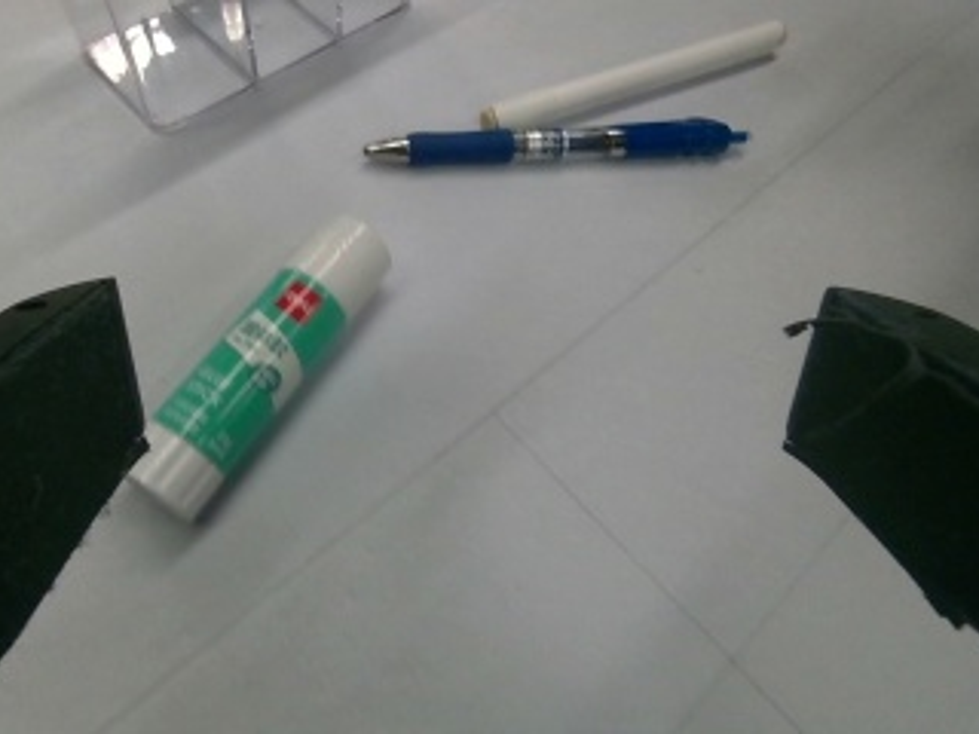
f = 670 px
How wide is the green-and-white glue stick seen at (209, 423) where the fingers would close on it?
About 0.9 inches across.
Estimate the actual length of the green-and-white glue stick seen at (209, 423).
It comes to about 3.8 inches.
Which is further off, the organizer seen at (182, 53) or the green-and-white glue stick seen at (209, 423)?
The organizer is further.
